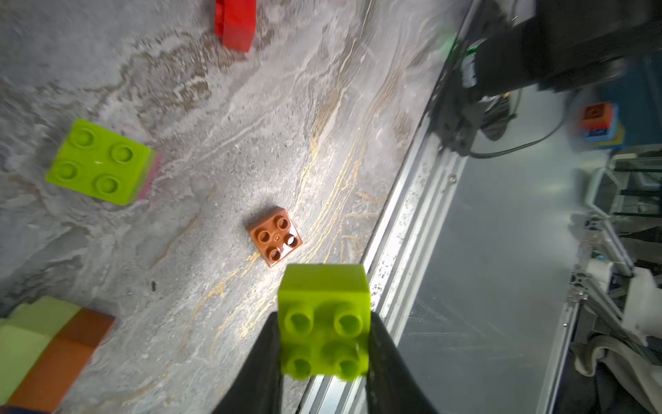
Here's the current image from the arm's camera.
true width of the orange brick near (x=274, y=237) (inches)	1.3
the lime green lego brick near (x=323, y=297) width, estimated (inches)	1.2
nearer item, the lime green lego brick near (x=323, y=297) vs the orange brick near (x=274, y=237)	lime green lego brick
